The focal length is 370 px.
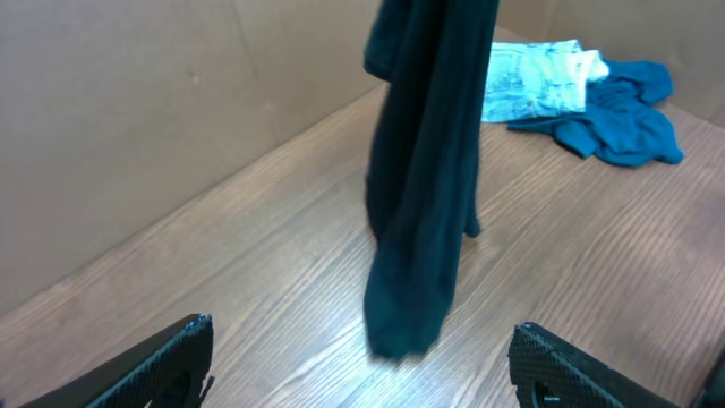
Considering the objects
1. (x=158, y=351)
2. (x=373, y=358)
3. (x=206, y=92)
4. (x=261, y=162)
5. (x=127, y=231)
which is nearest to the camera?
(x=158, y=351)

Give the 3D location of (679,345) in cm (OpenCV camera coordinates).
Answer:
(43.6, 19.4, 50.4)

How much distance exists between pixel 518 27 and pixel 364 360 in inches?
34.36

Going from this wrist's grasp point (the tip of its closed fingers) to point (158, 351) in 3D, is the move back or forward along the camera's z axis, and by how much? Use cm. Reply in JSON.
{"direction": "back", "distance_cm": 2.3}

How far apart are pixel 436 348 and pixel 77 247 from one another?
582mm

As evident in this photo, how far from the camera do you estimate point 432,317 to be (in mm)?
522

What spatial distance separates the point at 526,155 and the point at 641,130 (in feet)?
0.707

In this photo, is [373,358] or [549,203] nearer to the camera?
[373,358]

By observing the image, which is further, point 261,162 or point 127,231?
point 261,162

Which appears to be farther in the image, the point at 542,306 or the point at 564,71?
the point at 564,71

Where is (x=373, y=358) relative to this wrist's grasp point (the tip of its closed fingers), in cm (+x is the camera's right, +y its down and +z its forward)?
(1.4, 18.0, 41.7)

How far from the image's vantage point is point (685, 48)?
0.700 metres

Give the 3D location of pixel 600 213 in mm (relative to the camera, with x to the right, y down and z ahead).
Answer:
(407, 15, 627)

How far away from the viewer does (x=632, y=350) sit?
0.502 m

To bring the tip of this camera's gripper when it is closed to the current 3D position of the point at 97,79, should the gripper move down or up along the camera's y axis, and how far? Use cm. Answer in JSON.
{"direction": "up", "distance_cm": 19.5}

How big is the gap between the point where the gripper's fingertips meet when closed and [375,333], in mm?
461

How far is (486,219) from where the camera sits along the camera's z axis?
24.87 inches

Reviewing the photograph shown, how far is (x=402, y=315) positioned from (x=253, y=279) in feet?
0.798

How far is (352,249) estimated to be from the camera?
23.98 inches

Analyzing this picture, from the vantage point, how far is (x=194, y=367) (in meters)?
0.087

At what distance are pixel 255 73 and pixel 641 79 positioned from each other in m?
0.741

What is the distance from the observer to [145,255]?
621 mm

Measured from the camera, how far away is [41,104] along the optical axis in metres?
0.443

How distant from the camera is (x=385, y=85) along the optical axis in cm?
84.2

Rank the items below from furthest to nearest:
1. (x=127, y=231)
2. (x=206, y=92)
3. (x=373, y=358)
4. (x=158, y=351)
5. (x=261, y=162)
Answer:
1. (x=261, y=162)
2. (x=127, y=231)
3. (x=206, y=92)
4. (x=373, y=358)
5. (x=158, y=351)

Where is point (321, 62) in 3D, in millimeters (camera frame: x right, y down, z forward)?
(-82, -271, 702)

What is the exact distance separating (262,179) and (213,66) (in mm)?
219
